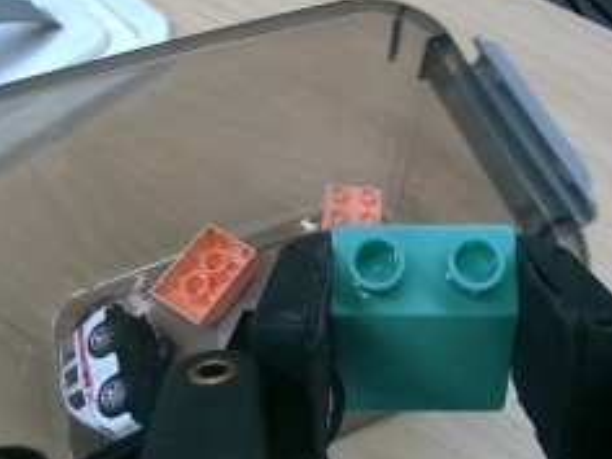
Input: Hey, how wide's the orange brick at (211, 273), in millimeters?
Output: 47 millimeters
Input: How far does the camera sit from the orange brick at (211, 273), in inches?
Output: 11.4 inches
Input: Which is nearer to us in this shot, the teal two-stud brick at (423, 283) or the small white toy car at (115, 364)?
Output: The teal two-stud brick
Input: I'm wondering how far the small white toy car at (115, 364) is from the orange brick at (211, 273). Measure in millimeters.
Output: 65 millimeters
